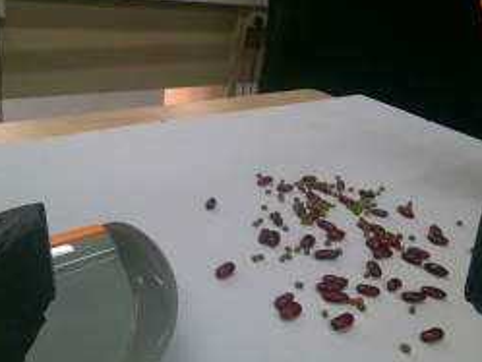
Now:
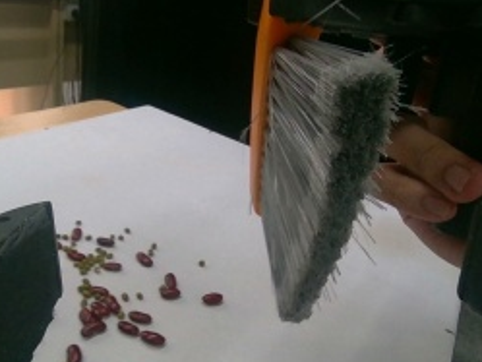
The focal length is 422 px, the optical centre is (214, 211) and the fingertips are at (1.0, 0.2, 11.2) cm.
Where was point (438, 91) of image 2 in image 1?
out of view
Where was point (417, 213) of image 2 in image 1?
out of view
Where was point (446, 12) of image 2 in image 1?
out of view
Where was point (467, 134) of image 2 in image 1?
out of view
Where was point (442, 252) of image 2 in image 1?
out of view
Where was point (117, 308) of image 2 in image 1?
[396, 243]
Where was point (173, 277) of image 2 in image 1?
[438, 229]
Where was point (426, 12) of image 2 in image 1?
out of view
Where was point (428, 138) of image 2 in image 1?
out of view
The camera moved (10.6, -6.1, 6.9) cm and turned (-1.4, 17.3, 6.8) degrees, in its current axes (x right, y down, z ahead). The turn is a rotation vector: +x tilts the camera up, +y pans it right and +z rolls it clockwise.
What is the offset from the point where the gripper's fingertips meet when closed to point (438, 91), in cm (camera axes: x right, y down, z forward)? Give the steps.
In image 1: out of view, so can't triangulate
Depth ≈ 15.5 cm
Right of the camera = (x − centre x) × depth / focal length = (438 − 214) × 15.5 / 422 = 8.2 cm
Down from the camera = (y − centre y) × depth / focal length = (91 − 211) × 15.5 / 422 = -4.4 cm
From the fingertips = (right, down, depth) − fingertips = (8.2, -4.4, 15.5) − (1.0, 0.2, 11.2) = (7.2, -4.6, 4.3) cm
Is that point where the fingertips would close? no
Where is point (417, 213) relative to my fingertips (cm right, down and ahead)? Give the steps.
In image 1: out of view, so can't triangulate
Depth ≈ 18.8 cm
Right of the camera = (x − centre x) × depth / focal length = (417 − 214) × 18.8 / 422 = 9.0 cm
Down from the camera = (y − centre y) × depth / focal length = (213 − 211) × 18.8 / 422 = 0.1 cm
From the fingertips = (right, down, depth) − fingertips = (9.0, 0.1, 18.8) − (1.0, 0.2, 11.2) = (8.0, -0.1, 7.6) cm
Is that point where the fingertips would close? no
